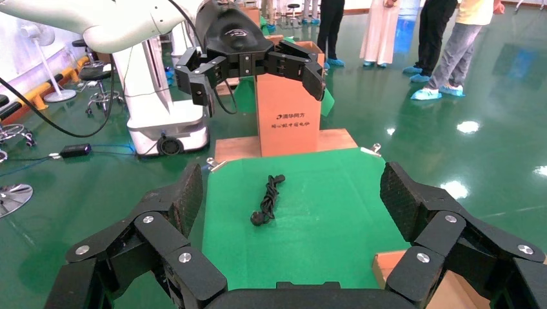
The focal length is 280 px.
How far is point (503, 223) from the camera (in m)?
1.673
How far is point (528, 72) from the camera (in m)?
3.701
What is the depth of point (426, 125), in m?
2.683
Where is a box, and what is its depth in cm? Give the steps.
Position in the image: (288, 106)
Edge pixels: (257, 115), (320, 113)
Apparent size = sqrt((320 - 257)**2 + (115 - 113)**2) = 63 px
Real size ~ 41.8 cm
Depth = focal length * real size / apparent size = 280 * 41.8 / 63 = 185.8 cm
